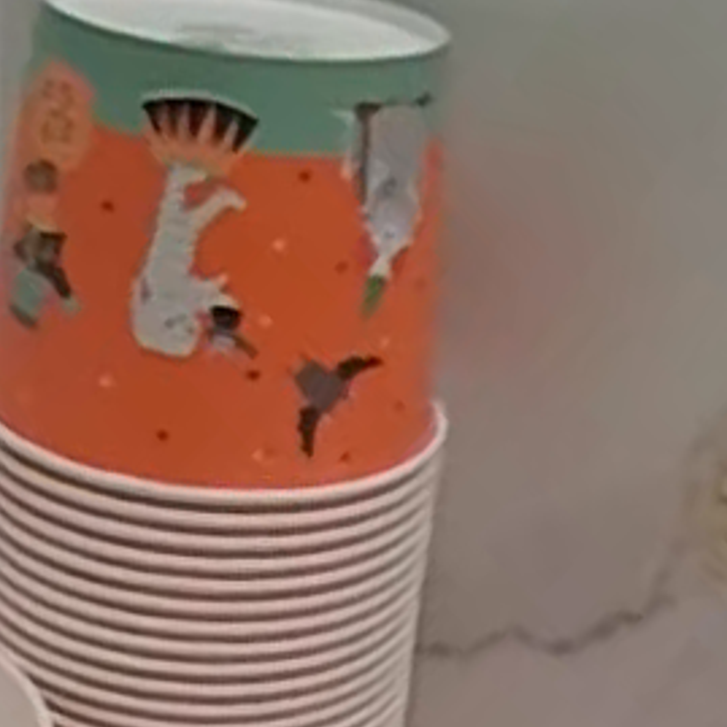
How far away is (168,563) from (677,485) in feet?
0.57

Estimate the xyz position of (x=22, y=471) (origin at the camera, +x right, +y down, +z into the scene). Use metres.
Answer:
(-0.108, 0.034, 0.529)

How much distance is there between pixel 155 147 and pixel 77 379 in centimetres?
7.8

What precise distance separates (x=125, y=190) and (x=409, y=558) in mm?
171

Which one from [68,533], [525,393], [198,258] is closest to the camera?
[198,258]

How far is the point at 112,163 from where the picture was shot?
1.595 ft

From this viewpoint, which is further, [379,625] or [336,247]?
[379,625]

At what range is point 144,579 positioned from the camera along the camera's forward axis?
1.759ft

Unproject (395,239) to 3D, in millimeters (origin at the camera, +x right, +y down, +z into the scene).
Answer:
(10, -37, 513)

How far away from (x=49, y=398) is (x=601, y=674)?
0.23 m

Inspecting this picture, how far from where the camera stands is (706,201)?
540mm

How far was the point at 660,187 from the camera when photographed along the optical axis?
54.6cm

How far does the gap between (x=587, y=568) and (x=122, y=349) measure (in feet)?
0.66

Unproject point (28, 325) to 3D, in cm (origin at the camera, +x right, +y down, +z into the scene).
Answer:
(-10.3, -1.2, 51.4)

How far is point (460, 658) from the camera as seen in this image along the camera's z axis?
2.106 ft

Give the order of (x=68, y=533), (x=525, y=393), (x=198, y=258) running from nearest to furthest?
(x=198, y=258), (x=68, y=533), (x=525, y=393)

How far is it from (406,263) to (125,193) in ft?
0.30

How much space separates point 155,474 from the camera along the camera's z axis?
0.51m

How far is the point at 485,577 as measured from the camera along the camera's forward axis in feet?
2.06

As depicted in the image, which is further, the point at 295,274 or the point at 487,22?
the point at 487,22

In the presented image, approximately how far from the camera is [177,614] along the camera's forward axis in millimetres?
542

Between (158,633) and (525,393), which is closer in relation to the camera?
(158,633)

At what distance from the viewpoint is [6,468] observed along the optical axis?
53.3 cm
